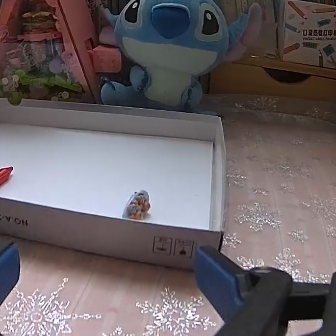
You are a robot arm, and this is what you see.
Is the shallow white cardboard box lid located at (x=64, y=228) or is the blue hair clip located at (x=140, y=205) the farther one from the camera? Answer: The blue hair clip is deeper.
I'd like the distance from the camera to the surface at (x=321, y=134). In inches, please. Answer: Its depth is about 20.4 inches.
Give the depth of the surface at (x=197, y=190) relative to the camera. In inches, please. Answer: 13.9 inches or so.
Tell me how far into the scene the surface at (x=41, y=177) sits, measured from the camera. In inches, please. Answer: I'd say 13.8 inches.
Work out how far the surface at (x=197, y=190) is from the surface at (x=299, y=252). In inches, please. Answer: Around 4.5 inches, point to point.
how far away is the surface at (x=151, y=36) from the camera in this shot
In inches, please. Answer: 17.5 inches from the camera.
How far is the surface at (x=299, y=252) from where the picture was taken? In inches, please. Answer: Approximately 11.1 inches.
